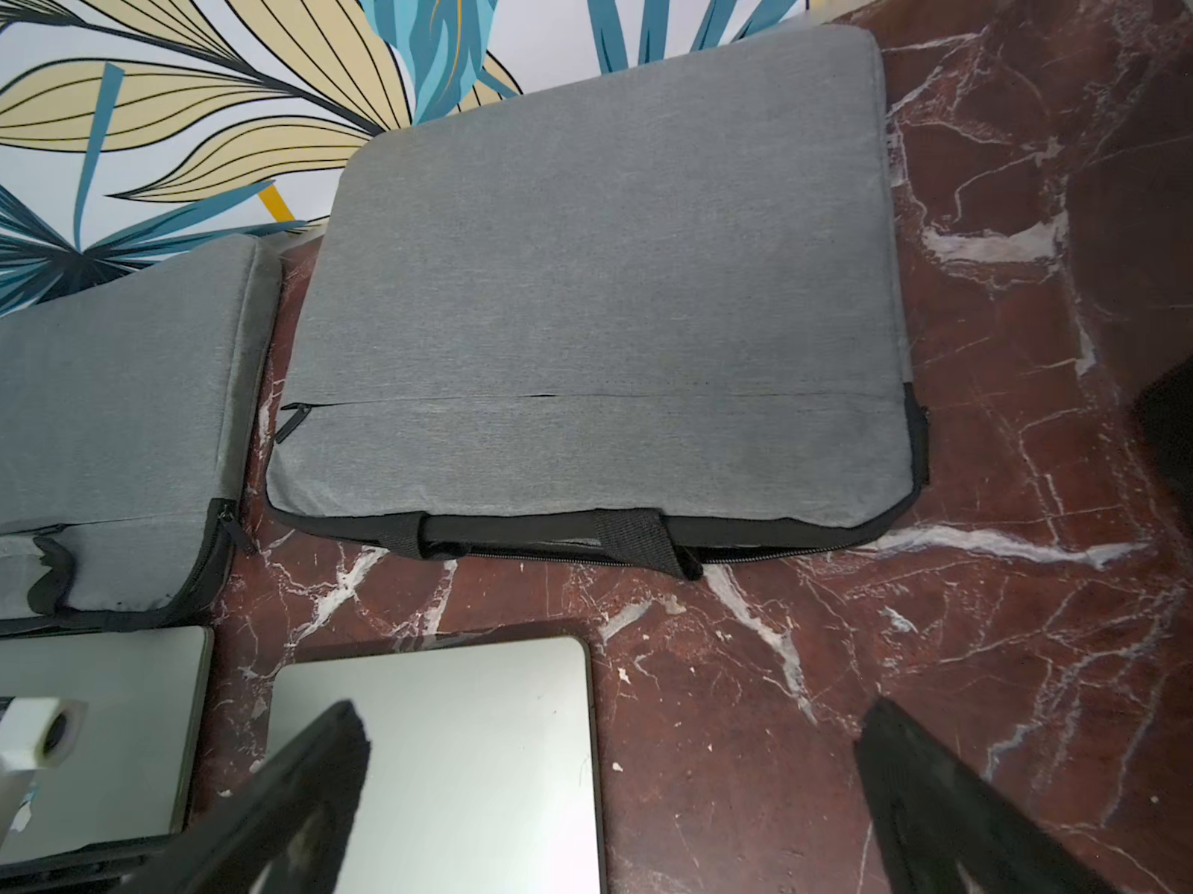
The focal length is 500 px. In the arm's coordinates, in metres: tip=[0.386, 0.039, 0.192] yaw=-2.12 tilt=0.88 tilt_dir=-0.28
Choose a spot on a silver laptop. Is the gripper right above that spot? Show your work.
Silver laptop: pixel (479, 802)
Going straight down, the gripper lands at: (718, 680)
Gap right in the image ≈ -0.127 m
Gap up in the image ≈ -0.058 m
Image right, in the arm's axes = (cos(yaw), sin(yaw)) = (cos(-2.12), sin(-2.12)) = (-0.522, -0.853)
Image up, in the arm's axes = (-sin(yaw), cos(yaw)) = (0.853, -0.522)
Move = gap right * image right + gap up * image up = -0.127 * (-0.522, -0.853) + (-0.058) * (0.853, -0.522) = (0.017, 0.139) m
Target = tip + move = (0.386, 0.039) + (0.017, 0.139) = (0.403, 0.178) m
Distance to move = sqrt(0.017^2 + 0.139^2) = 0.140 m
Lined up (within 0.02 m)? 0.140 >= 0.02, so no
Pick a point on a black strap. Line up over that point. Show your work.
Black strap: pixel (633, 535)
Going straight down, the gripper lands at: (718, 680)
Gap right in the image ≈ -0.032 m
Gap up in the image ≈ 0.062 m
Image right, in the arm's axes = (cos(yaw), sin(yaw)) = (cos(-2.12), sin(-2.12)) = (-0.522, -0.853)
Image up, in the arm's axes = (-sin(yaw), cos(yaw)) = (0.853, -0.522)
Move = gap right * image right + gap up * image up = -0.032 * (-0.522, -0.853) + 0.062 * (0.853, -0.522) = (0.070, -0.005) m
Target = tip + move = (0.386, 0.039) + (0.070, -0.005) = (0.456, 0.034) m
Distance to move = sqrt(0.070^2 + (-0.005)^2) = 0.070 m
Already lined up (within 0.02 m)? 0.070 >= 0.02, so no
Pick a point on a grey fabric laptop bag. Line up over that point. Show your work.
Grey fabric laptop bag: pixel (599, 367)
Going straight down, the gripper lands at: (718, 680)
Gap right in the image ≈ -0.052 m
Gap up in the image ≈ 0.152 m
Image right, in the arm's axes = (cos(yaw), sin(yaw)) = (cos(-2.12), sin(-2.12)) = (-0.522, -0.853)
Image up, in the arm's axes = (-sin(yaw), cos(yaw)) = (0.853, -0.522)
Move = gap right * image right + gap up * image up = -0.052 * (-0.522, -0.853) + 0.152 * (0.853, -0.522) = (0.157, -0.035) m
Target = tip + move = (0.386, 0.039) + (0.157, -0.035) = (0.543, 0.004) m
Distance to move = sqrt(0.157^2 + (-0.035)^2) = 0.161 m
Already lined up (within 0.02 m)? 0.161 >= 0.02, so no
